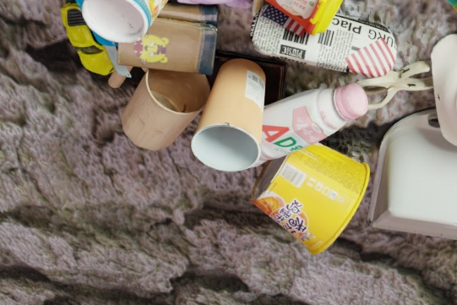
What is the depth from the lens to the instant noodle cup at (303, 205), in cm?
101.9
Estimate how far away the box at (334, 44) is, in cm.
85.7
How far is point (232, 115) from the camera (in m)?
0.869
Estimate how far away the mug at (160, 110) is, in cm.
98.3
